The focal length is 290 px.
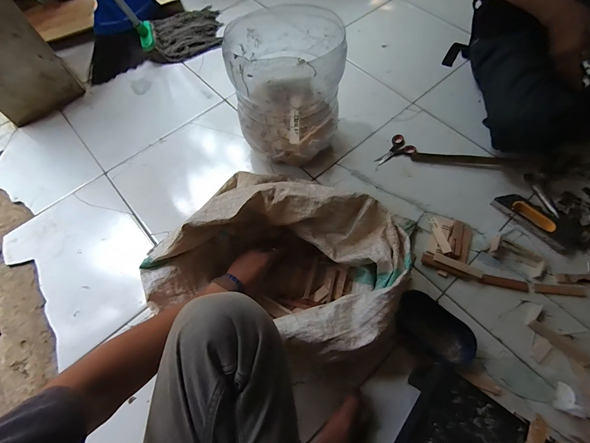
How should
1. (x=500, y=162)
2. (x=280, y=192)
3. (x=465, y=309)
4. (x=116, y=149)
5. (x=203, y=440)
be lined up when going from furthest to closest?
(x=116, y=149)
(x=500, y=162)
(x=465, y=309)
(x=280, y=192)
(x=203, y=440)

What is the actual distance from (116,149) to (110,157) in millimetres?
33

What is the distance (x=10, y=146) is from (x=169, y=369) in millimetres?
947

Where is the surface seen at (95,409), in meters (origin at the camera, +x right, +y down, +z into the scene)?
(-0.214, 0.201, 0.308)

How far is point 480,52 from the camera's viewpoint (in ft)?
2.693

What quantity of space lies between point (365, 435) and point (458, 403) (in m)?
0.173

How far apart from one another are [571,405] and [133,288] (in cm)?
84.9

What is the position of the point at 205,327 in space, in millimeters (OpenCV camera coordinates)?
(-98, 117, 317)

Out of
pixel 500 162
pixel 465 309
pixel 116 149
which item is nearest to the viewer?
pixel 465 309

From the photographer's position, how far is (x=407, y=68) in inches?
35.96

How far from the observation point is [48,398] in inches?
10.92

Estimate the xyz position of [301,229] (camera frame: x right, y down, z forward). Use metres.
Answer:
(0.013, 0.016, 0.599)

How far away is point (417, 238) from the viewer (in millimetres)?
666

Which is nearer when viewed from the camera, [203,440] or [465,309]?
[203,440]

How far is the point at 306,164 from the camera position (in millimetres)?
746

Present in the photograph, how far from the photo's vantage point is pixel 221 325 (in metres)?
0.322

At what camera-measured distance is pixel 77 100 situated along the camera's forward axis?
3.075 ft

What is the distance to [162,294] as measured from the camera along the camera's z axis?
1.648ft

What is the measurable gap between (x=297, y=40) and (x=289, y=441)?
769 mm

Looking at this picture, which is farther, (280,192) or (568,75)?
(568,75)

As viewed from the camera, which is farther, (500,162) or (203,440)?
(500,162)

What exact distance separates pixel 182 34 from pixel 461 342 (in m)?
1.200

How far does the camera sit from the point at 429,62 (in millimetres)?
929
